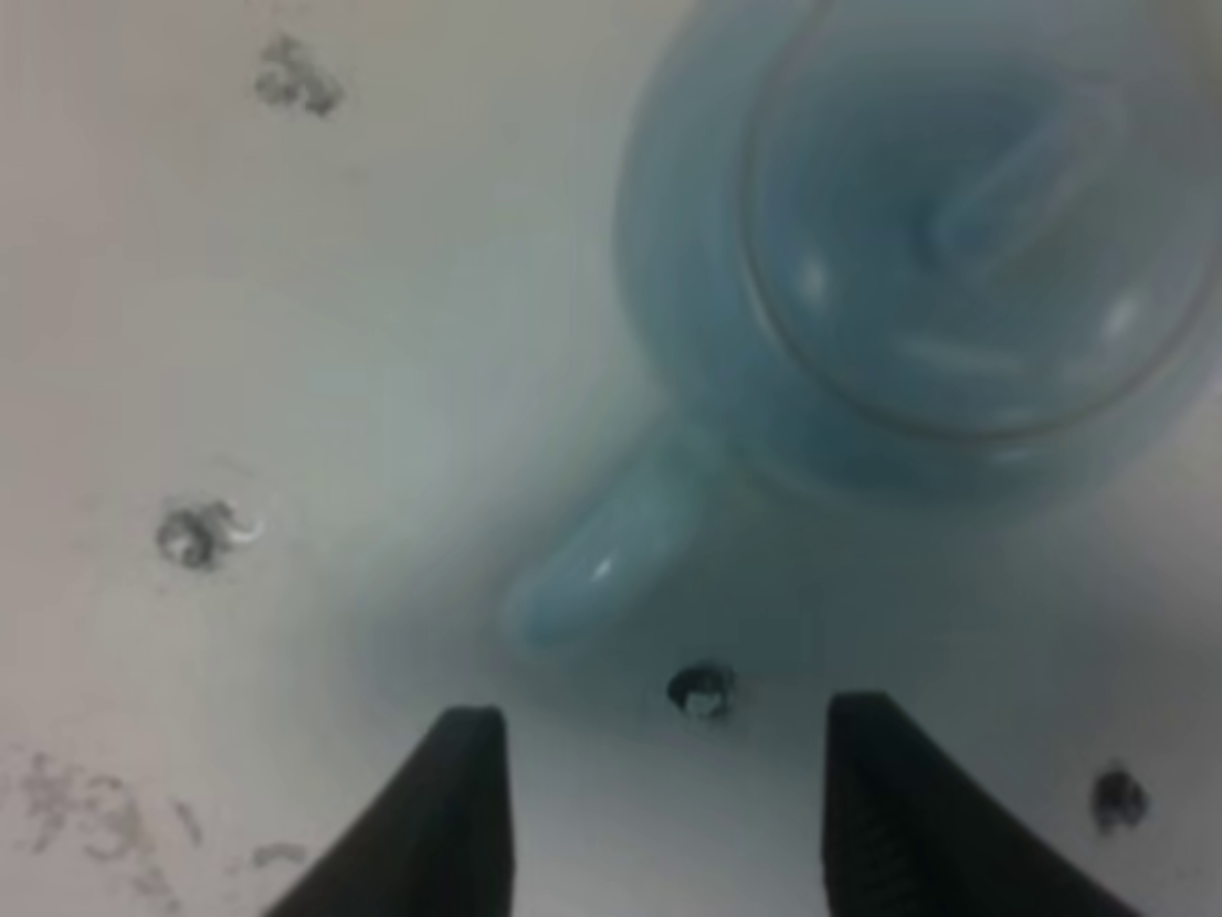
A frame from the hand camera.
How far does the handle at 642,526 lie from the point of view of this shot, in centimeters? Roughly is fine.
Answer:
about 19 cm
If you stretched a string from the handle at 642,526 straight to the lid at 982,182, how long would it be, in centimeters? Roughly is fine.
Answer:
about 8 cm
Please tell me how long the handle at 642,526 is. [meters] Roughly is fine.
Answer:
about 0.05 m
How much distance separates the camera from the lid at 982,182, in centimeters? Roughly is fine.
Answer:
about 18 cm
